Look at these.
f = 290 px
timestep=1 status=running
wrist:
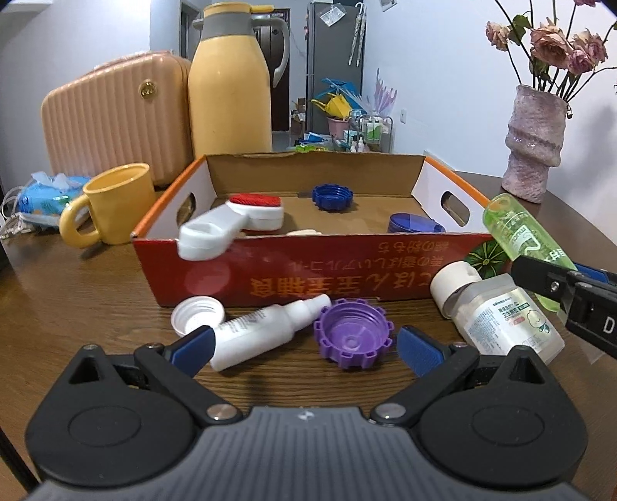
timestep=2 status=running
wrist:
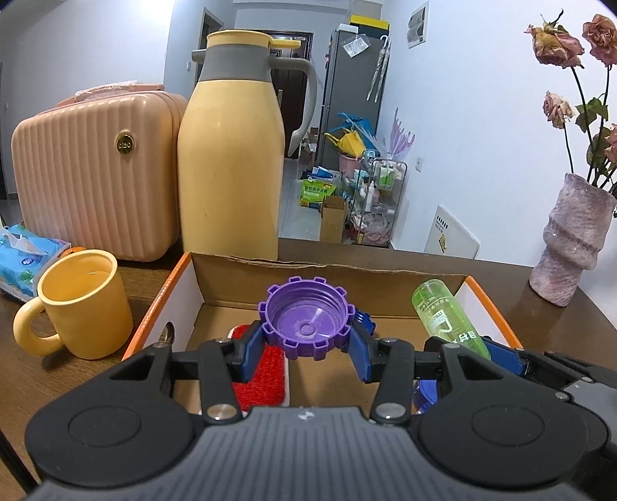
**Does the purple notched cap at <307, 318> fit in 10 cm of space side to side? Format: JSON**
{"value": true}

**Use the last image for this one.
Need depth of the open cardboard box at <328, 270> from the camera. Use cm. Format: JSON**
{"value_cm": 30.1}

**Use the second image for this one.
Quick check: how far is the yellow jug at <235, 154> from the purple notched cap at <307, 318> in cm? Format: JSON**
{"value_cm": 21.6}

